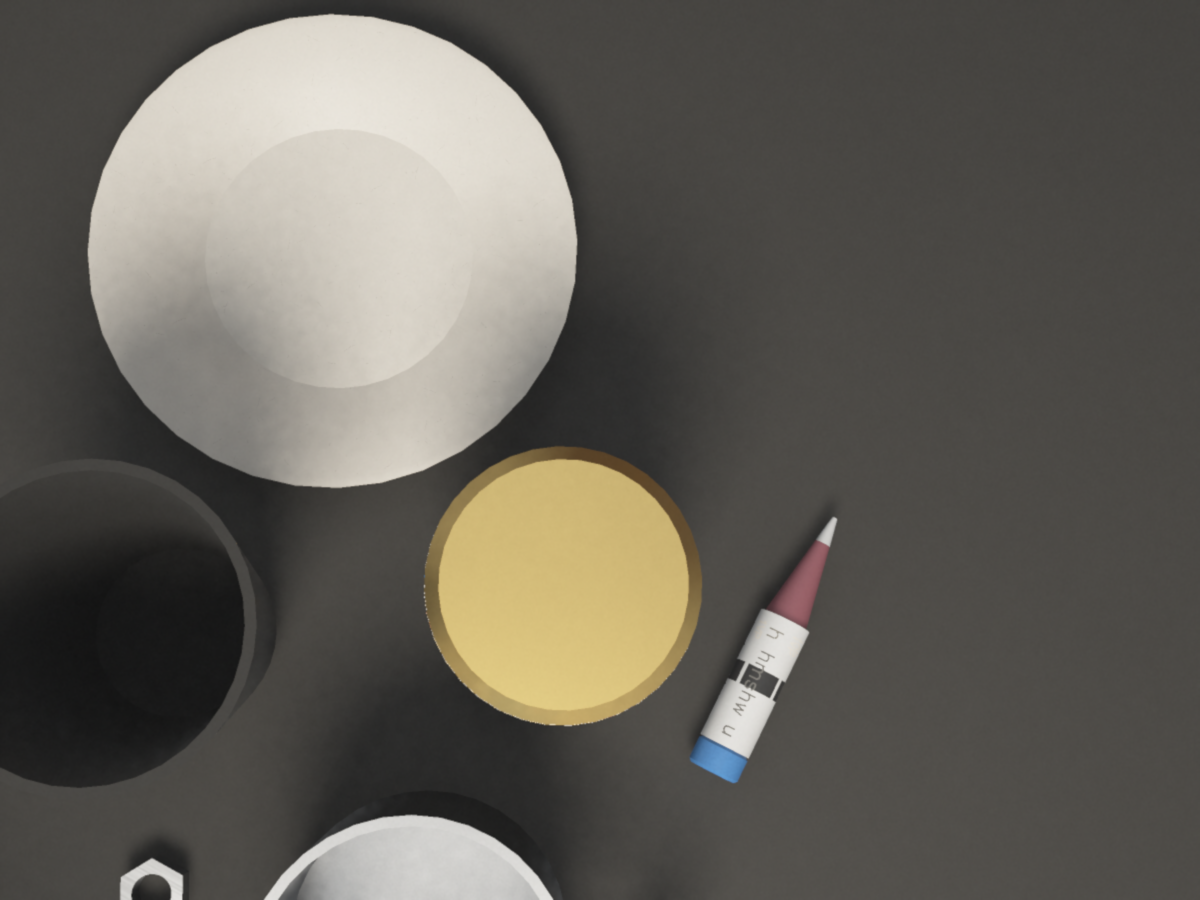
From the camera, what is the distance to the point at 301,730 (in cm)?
50.4

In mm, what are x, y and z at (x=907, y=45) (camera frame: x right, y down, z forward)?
(109, -143, 545)

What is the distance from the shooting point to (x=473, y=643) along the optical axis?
1.316 ft

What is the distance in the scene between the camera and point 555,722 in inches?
15.86

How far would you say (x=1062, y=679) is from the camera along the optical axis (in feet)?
1.700

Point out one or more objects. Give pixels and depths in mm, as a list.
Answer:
- marker [762, 668]: 496 mm
- plate [332, 251]: 521 mm

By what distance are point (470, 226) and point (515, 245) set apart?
0.019 meters

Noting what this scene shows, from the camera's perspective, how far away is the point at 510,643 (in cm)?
40.2

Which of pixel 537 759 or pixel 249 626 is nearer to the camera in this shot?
pixel 249 626

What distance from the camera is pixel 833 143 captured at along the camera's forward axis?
1.768 feet

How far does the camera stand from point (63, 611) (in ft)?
1.554

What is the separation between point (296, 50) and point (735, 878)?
0.312 metres

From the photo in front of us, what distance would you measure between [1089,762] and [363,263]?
0.297 m

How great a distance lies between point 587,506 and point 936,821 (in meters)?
0.188

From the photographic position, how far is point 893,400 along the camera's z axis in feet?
1.732

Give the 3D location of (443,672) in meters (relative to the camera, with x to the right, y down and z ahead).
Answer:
(-0.052, 0.074, 0.508)

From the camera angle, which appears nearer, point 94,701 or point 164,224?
point 94,701

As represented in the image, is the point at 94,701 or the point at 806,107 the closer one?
the point at 94,701
